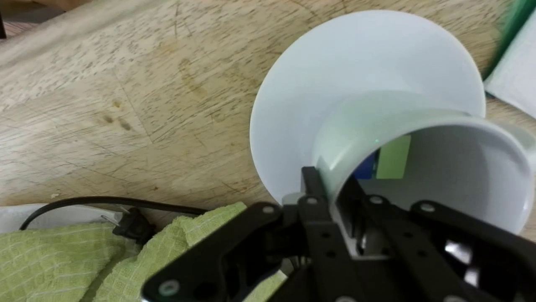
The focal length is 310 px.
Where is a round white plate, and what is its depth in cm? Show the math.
Location: (374, 49)
Edge pixels: (249, 134), (462, 45)
Apparent size = sqrt((462 - 249)^2 + (134 - 45)^2) = 231 px
Physical size: about 15.3 cm
Distance from the camera = focal length * physical size / apparent size = 310 * 15.3 / 231 = 20.5 cm
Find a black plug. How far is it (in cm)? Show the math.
Location: (135, 227)
Edge pixels: (122, 217), (146, 242)
Apparent size = sqrt((146 - 122)^2 + (242 - 217)^2) = 35 px
Physical size: about 3.0 cm
Distance from the camera = focal length * physical size / apparent size = 310 * 3.0 / 35 = 26.6 cm
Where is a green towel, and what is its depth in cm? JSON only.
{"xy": [69, 263], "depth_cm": 24.3}
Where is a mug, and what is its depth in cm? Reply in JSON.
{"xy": [471, 162], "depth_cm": 16.7}
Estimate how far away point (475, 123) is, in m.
0.13
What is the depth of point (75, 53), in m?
0.22
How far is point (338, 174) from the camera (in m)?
0.14
